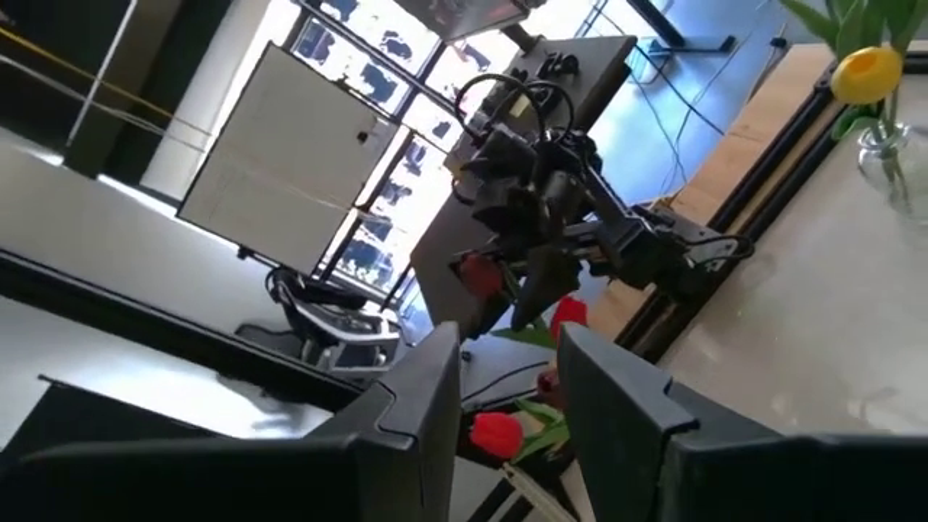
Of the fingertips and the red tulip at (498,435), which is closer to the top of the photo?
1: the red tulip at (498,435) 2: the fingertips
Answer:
2
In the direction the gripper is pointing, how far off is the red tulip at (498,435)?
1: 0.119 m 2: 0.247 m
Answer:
2
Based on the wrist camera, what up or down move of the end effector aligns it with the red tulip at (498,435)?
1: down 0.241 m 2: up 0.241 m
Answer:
1
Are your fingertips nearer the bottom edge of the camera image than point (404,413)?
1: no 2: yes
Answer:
1
